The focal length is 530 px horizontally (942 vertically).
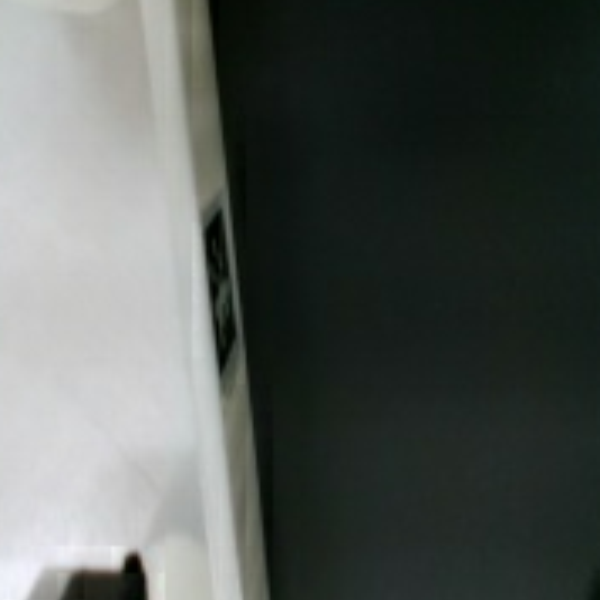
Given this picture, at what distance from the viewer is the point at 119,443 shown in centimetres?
15.5

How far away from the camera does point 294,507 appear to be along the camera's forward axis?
15.7 cm

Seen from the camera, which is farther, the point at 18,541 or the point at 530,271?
the point at 18,541

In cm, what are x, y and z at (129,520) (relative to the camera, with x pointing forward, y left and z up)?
(15.9, 5.0, -3.6)

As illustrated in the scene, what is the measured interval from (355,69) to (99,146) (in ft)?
0.222

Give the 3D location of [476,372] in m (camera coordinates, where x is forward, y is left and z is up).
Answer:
(0.147, -0.050, -0.011)

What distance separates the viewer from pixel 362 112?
139 millimetres

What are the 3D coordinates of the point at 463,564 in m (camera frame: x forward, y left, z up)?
(0.156, -0.049, -0.045)

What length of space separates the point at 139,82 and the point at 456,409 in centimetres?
9.9

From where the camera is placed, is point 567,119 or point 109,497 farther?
point 109,497

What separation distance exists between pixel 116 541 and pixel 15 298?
0.156 ft

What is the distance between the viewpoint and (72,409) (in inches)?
6.10

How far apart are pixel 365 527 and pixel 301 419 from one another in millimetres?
27

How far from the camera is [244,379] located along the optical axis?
15.0 cm

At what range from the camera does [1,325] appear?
0.152 metres

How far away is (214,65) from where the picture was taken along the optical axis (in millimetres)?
140

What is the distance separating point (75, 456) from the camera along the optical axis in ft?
0.515

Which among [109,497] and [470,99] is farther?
[109,497]

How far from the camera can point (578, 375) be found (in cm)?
14.5
